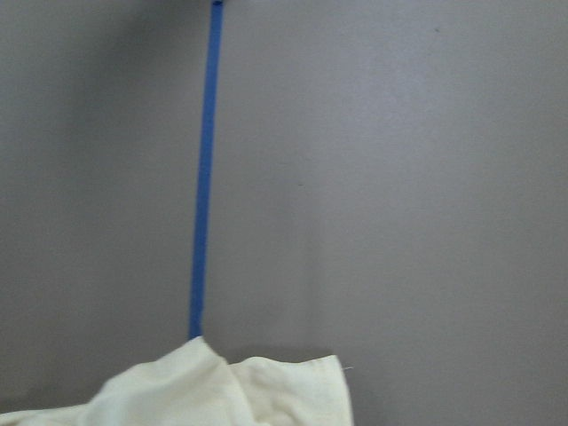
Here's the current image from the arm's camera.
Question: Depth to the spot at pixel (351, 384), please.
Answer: Approximately 28.7 centimetres.

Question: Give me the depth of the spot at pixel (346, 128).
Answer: 32.7 centimetres, roughly.

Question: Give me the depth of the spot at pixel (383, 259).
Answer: 30.5 centimetres, roughly.

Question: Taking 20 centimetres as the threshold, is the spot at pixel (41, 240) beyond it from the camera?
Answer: Yes.

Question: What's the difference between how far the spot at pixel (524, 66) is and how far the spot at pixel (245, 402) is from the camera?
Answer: Roughly 6.0 centimetres.

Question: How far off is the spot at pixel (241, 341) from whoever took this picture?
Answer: Approximately 29.3 centimetres.

